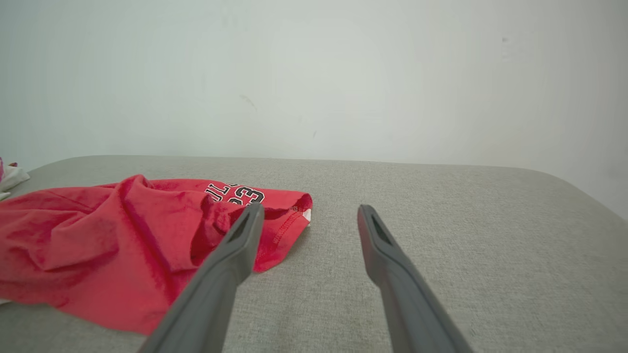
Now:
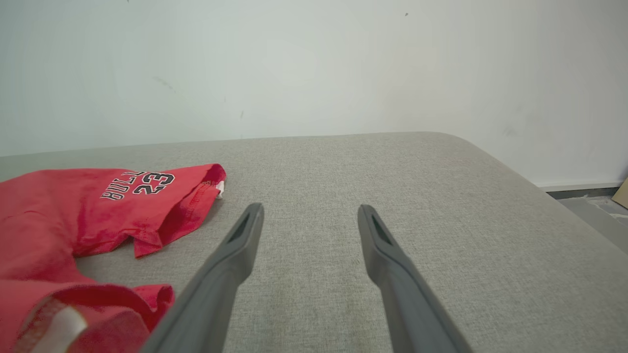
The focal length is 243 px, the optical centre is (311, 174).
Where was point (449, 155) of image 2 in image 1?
[559, 202]
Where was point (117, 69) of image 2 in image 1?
[207, 84]
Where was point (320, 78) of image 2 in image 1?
[398, 102]
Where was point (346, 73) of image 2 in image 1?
[427, 97]
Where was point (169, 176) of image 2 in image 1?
[259, 194]
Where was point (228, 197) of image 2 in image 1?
[316, 227]
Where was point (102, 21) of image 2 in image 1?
[199, 41]
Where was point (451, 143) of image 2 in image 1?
[557, 187]
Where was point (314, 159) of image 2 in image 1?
[400, 192]
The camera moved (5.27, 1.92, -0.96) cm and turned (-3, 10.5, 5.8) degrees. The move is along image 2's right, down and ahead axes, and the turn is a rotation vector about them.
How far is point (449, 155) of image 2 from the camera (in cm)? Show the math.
In image 1: (559, 202)
Lens distortion: too large to triangulate
Depth by eye ≈ 36.0 cm
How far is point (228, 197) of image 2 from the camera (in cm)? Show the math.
In image 1: (316, 227)
Lens distortion: small
Corrected for the turn = (316, 227) rotated by (3, -10.5, -5.8) degrees = (276, 216)
Disparity in x = 276 - 228 = 48 px
Pixels from centre = 276 - 311 = -35 px
Depth = (focal length · move right - pixels from centre · move ahead) / disparity = (243 · 5.27 - (-35) · (-0.96)) / 48 = (1280.61 - 33.6) / 48 = 1247.01 / 48 = 26.0 cm
